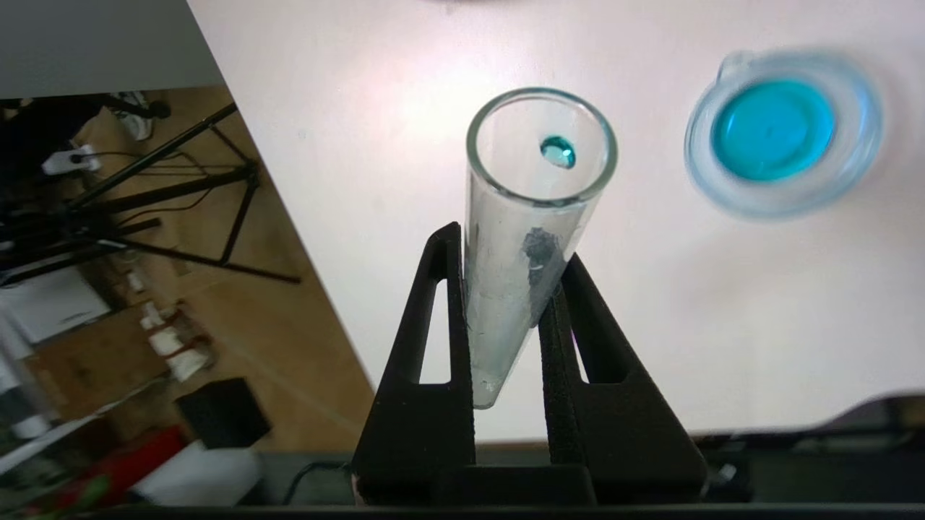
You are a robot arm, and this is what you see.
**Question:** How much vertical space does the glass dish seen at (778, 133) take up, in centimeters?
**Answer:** 1.8 centimetres.

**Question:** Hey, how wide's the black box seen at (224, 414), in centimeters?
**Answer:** 31.4 centimetres.

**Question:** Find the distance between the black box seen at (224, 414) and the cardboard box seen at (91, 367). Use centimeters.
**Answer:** 58.0 centimetres.

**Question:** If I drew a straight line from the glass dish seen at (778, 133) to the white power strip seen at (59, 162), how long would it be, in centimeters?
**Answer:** 258.9 centimetres.

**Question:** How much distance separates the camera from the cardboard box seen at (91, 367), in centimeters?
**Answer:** 196.3 centimetres.

